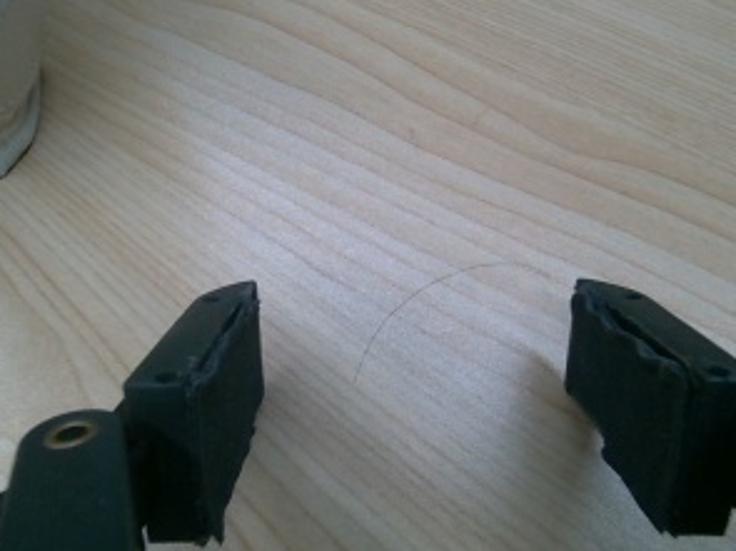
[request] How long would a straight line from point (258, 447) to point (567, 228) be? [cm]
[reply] 8.7 cm.
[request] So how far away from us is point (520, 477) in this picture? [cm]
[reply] 10.1 cm.
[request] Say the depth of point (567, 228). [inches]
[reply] 5.2 in.
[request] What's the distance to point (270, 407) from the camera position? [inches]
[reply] 4.2 in.
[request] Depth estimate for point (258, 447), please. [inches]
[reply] 4.0 in.
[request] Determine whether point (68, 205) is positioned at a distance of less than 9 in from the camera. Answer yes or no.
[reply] Yes.
